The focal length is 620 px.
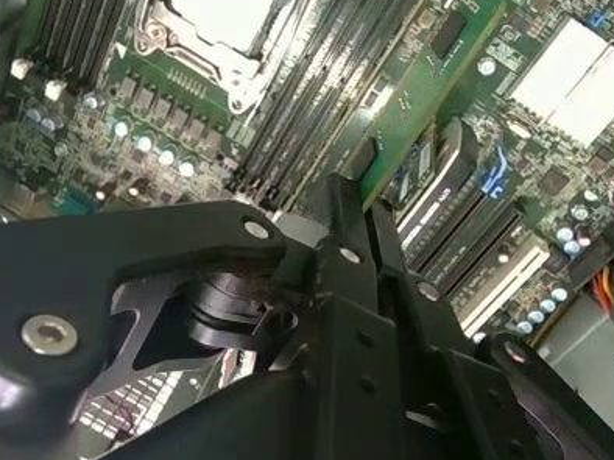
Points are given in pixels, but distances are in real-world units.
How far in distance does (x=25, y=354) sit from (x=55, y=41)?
0.962 feet

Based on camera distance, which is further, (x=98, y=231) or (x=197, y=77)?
(x=197, y=77)

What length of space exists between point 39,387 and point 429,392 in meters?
0.06

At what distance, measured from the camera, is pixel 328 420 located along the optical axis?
75 millimetres

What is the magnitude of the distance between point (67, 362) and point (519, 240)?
0.943ft

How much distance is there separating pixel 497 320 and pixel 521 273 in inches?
1.54

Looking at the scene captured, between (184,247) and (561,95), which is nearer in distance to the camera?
(184,247)

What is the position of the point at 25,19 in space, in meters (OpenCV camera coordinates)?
(-0.146, -0.109, 0.322)

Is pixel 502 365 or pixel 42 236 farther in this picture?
pixel 502 365

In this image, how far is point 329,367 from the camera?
85 millimetres

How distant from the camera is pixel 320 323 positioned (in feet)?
0.32

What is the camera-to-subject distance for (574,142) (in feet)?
0.96

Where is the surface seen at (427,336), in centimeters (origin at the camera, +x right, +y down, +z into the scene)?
(2.3, 2.0, 11.7)

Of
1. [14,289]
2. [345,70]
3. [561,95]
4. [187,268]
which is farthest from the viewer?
[345,70]

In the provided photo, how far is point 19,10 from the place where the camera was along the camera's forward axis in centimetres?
32.0

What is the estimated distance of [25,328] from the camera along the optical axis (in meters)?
0.07

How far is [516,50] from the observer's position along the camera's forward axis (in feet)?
0.92

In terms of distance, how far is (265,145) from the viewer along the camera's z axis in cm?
32.8

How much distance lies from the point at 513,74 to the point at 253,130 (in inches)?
5.17

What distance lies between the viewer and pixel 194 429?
0.07 meters

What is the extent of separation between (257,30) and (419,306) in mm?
204

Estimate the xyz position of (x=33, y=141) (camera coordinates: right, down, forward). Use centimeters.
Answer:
(-15.8, -5.1, 35.8)

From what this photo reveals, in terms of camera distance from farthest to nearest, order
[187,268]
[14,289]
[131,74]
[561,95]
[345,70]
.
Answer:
1. [131,74]
2. [345,70]
3. [561,95]
4. [187,268]
5. [14,289]
